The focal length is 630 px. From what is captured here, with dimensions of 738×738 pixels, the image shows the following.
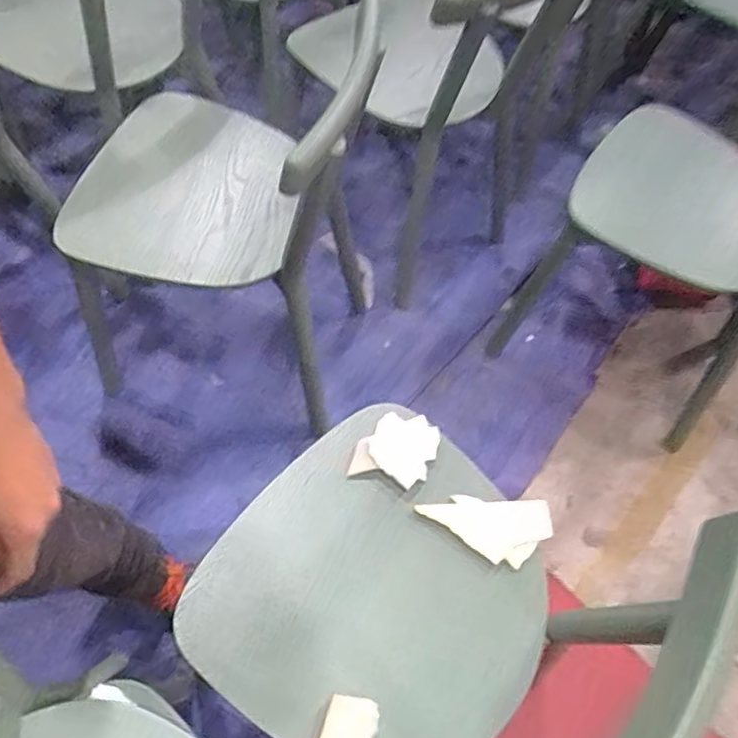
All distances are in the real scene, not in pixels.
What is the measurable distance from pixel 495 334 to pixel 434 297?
19.3cm

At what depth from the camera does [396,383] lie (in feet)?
5.14

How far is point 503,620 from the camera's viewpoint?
806 mm

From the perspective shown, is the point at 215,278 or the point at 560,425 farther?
the point at 560,425

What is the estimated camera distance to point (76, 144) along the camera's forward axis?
1856 millimetres

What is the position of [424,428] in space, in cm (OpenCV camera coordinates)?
(7.9, 8.4, 89.3)

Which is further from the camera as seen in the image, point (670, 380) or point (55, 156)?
point (55, 156)

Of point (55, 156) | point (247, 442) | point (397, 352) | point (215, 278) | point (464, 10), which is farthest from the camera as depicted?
point (55, 156)

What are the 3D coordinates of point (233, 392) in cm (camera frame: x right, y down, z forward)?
(-31.4, 5.5, 146.6)

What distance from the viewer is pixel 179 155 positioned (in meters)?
1.26

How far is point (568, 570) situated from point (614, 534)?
13.0cm

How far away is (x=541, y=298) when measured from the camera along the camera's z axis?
1.64 m

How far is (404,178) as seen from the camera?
1.90 meters

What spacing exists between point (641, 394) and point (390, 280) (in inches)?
28.34

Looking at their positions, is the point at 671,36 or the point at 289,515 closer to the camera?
the point at 289,515

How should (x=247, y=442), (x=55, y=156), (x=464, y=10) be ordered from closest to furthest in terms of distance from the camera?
(x=464, y=10) < (x=247, y=442) < (x=55, y=156)

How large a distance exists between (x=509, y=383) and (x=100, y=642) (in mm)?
1013

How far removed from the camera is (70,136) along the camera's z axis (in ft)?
6.08

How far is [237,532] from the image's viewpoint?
0.83 meters

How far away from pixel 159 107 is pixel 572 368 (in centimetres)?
108.5

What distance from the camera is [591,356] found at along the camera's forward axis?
1.57m

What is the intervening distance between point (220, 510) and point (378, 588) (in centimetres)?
60.7

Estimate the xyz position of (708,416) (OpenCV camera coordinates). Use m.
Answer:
(0.828, 0.116, 1.534)
